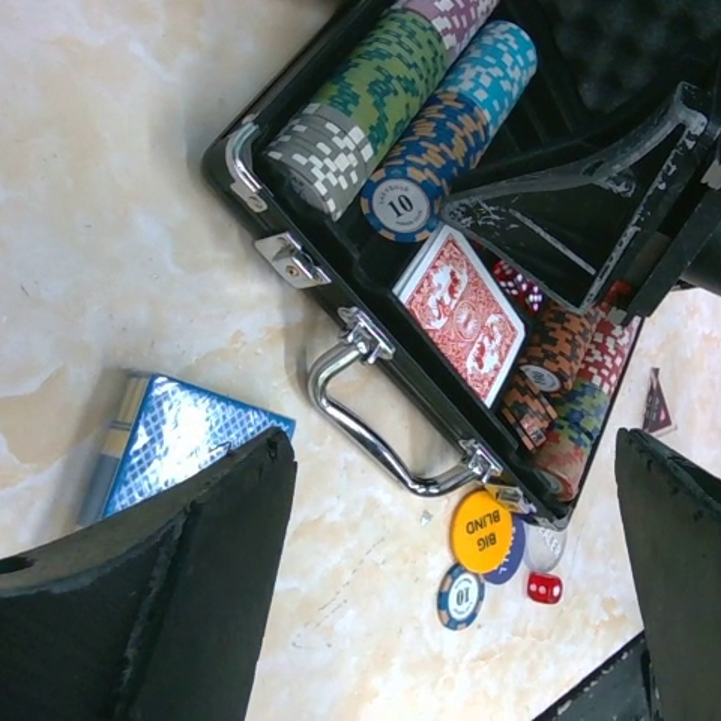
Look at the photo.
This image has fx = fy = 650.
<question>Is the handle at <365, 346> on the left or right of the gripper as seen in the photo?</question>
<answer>left</answer>
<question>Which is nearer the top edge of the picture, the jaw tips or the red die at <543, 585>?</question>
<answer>the jaw tips</answer>
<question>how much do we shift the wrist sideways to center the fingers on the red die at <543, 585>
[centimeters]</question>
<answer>right by 5.9</answer>
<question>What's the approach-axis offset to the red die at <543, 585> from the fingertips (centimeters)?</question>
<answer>8.3</answer>
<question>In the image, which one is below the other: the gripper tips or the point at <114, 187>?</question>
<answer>the gripper tips</answer>
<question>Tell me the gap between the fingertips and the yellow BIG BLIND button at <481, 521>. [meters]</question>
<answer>0.253</answer>
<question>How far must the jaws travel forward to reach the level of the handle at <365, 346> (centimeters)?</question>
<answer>10.9</answer>
